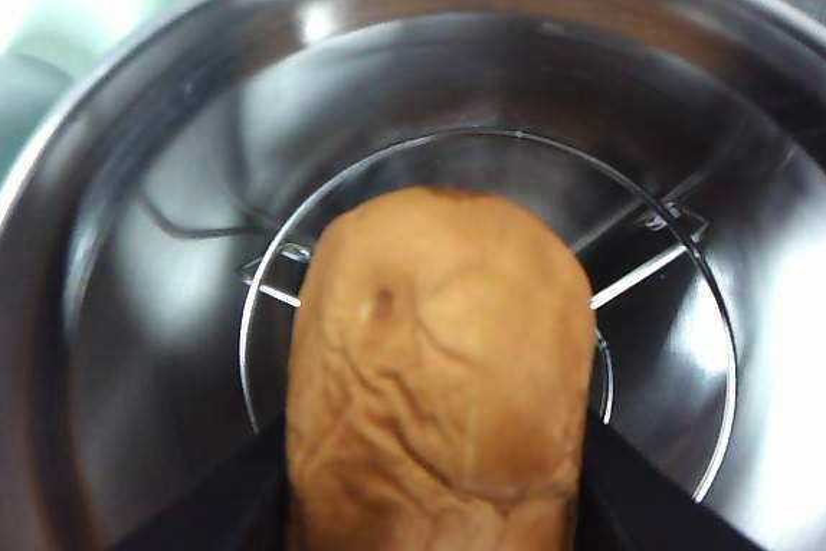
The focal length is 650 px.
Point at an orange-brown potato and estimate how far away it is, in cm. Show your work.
Location: (441, 356)
Edge pixels: (289, 392), (586, 392)
Size in the image = 586 - 289 = 297 px
Physical size ≈ 4.1 cm
Distance = focal length × physical size / size in the image = 650 × 4.1 / 297 = 9.0 cm
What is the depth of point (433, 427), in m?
0.08
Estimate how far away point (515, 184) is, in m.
0.17
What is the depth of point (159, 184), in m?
0.13
